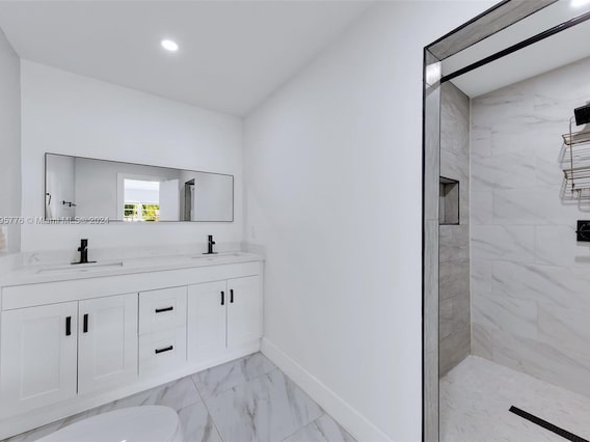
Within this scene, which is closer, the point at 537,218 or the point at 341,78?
the point at 341,78

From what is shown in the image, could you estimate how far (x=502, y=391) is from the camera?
76.5 inches

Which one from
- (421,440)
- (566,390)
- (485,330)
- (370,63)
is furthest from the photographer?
(485,330)

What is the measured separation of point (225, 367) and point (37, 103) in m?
2.64

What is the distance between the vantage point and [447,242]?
220 cm

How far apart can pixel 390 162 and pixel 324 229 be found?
0.68 metres

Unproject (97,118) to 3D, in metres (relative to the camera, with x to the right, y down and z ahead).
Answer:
(-1.72, -0.89, 2.41)

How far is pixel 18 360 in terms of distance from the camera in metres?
1.71

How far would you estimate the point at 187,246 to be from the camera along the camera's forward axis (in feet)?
9.32

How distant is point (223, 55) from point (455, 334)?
300 cm

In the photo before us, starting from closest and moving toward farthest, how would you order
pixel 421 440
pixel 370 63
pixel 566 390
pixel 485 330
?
pixel 421 440
pixel 370 63
pixel 566 390
pixel 485 330

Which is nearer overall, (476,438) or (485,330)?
(476,438)

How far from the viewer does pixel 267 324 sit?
261cm

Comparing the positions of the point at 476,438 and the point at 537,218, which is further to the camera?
the point at 537,218

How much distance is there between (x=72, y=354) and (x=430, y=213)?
243 cm

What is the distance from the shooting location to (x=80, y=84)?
2.35 metres

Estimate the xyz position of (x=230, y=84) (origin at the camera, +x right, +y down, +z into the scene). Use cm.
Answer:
(-57, -122, 241)

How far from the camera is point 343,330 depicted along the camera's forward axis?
174cm

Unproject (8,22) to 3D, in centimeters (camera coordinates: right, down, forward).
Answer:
(-178, -124, 176)

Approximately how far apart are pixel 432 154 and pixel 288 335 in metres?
1.81

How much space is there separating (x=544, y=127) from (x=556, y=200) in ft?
2.03

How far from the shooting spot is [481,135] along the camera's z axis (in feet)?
8.02

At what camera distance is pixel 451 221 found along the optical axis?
2.38 m
